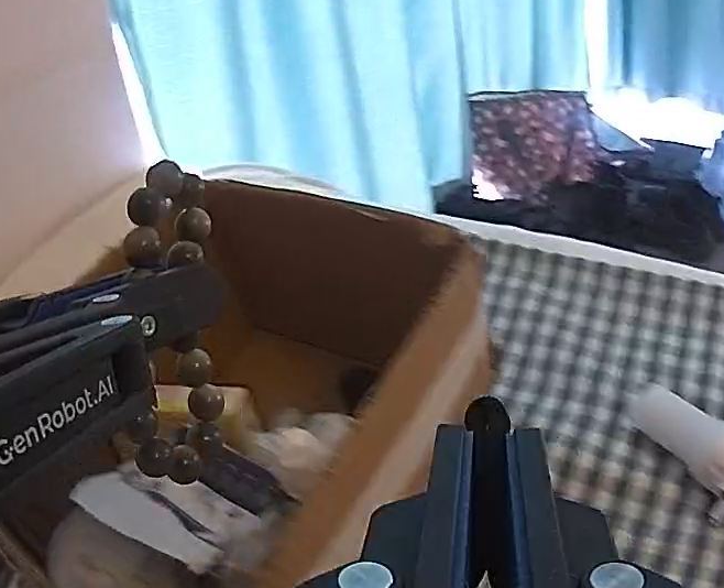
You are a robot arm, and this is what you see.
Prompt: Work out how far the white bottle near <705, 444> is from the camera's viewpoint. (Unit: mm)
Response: 348 millimeters

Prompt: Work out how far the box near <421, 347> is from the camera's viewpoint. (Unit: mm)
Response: 307 millimeters

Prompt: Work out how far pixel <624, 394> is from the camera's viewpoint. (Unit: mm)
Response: 416 millimeters

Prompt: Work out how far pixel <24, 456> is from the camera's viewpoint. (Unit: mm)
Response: 97 millimeters

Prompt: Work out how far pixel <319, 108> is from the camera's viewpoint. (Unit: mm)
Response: 1105 millimeters

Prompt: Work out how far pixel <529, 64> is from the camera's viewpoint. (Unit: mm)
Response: 1716 millimeters

